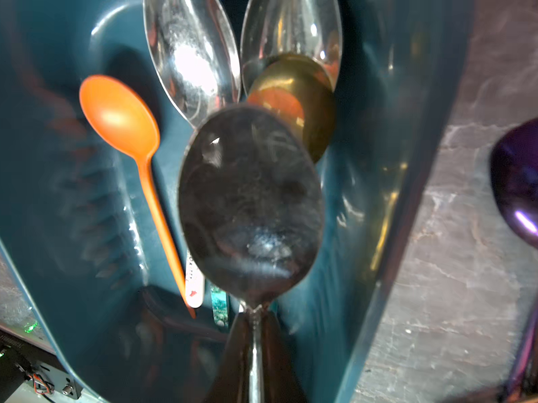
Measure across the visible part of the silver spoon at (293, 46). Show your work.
Actual size: about 4.0 cm
Opposite edges: (240, 46), (342, 46)
Size in the image = 342 - 240 = 102 px
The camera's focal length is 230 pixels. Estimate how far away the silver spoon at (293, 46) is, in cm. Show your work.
Depth = focal length * actual size / size in the image = 230 * 4.0 / 102 = 9.0 cm
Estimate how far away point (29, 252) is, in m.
0.11
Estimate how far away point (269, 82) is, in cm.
9.0
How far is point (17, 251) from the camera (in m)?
0.11
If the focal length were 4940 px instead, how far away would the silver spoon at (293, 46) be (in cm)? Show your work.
Depth = focal length * actual size / size in the image = 4940 * 4.0 / 102 = 193.7 cm
